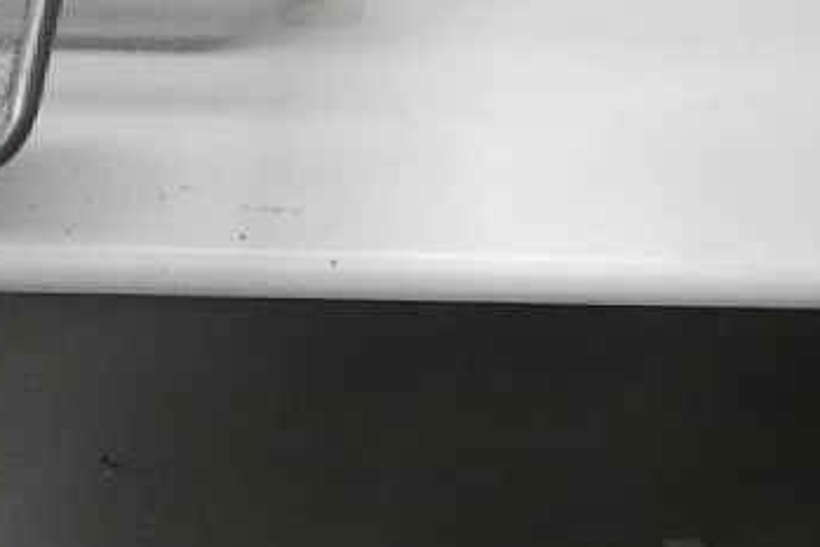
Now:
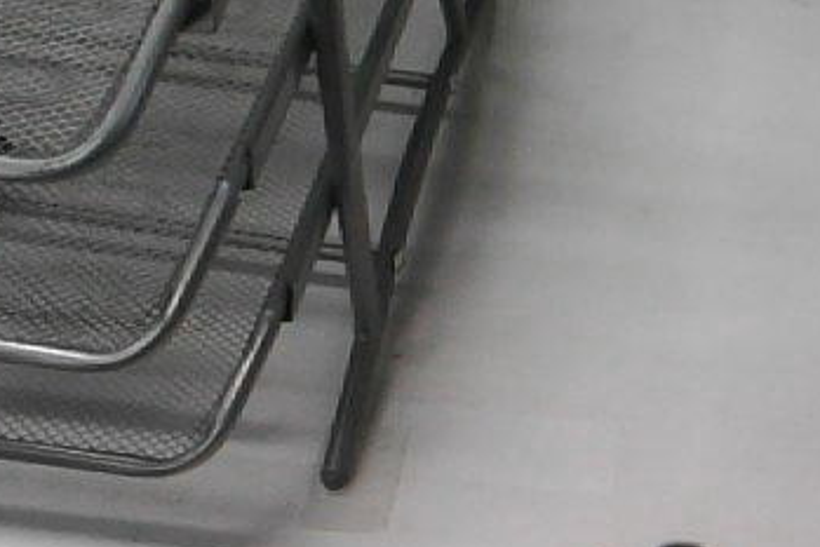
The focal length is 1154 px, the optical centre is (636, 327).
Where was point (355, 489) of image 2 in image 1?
out of view
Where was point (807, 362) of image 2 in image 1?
out of view
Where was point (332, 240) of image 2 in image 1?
out of view
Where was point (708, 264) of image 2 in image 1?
out of view
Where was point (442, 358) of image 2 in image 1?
out of view
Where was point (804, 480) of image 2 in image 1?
out of view
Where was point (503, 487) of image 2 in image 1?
out of view
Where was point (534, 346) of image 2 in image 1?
out of view
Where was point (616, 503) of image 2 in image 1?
out of view
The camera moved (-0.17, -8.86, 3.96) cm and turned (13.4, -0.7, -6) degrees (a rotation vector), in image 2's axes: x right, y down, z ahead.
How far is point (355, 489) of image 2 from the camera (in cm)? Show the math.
Same point in image 1: out of view, so can't triangulate
Depth ≈ 40.3 cm
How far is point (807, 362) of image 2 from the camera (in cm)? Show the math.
Same point in image 1: out of view, so can't triangulate
Depth ≈ 44.4 cm
